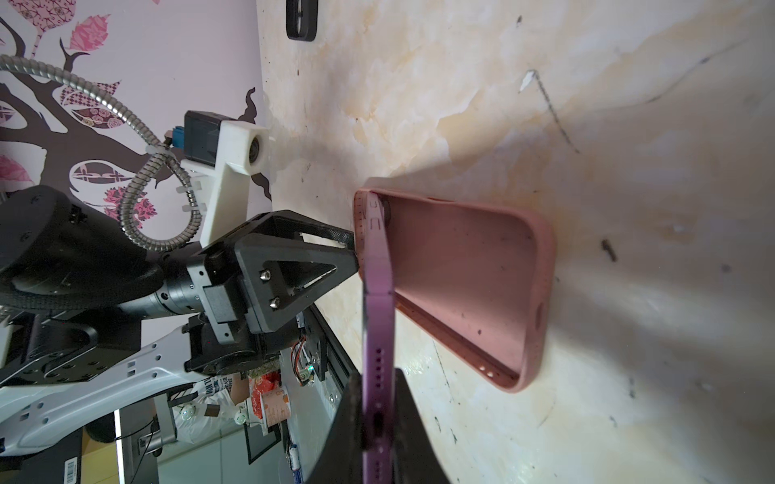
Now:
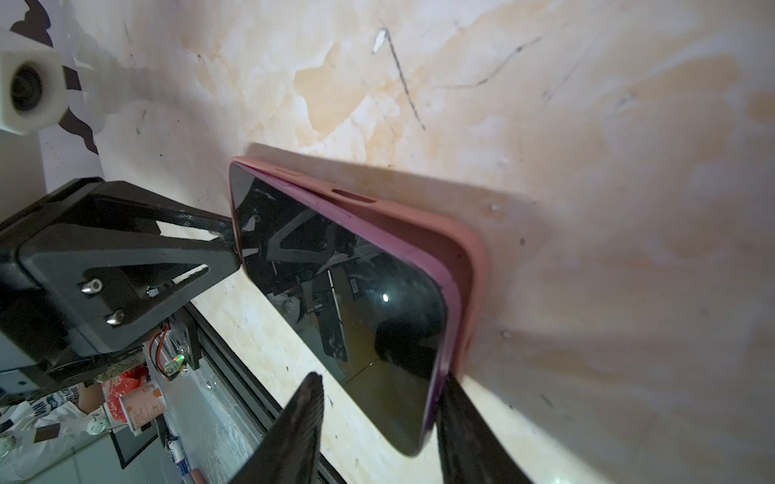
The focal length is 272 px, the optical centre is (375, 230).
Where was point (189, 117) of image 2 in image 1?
[343, 165]
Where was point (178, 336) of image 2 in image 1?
[311, 347]
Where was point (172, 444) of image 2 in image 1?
[291, 451]
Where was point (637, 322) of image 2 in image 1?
out of view
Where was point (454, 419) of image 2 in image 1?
on the gripper
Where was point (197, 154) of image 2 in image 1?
[346, 194]
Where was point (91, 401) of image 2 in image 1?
[239, 394]
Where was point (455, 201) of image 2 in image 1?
[618, 222]
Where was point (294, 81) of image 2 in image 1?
[437, 127]
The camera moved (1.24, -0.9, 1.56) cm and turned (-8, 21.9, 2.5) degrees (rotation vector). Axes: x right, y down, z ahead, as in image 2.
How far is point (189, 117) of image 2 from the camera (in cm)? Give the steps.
In image 1: (343, 165)
Lens distortion: small
With the camera's turn undone = (343, 165) rotated by (8, -21.9, -2.5) degrees = (217, 115)
Shift in x = 217 - 189 = 28 px
Pixels from centre = 217 - 375 = -158 px
Depth = (focal length * move right - pixels from centre * move ahead) / shift = (272 * 1.24 - (-158) * 1.56) / 28 = (337.28 - (-246.48)) / 28 = 583.76 / 28 = 20.8 cm
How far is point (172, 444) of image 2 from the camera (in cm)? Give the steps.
In image 1: (291, 451)
Lens distortion: small, but non-square pixels can throw off triangulation
Depth by eye ≈ 58.7 cm
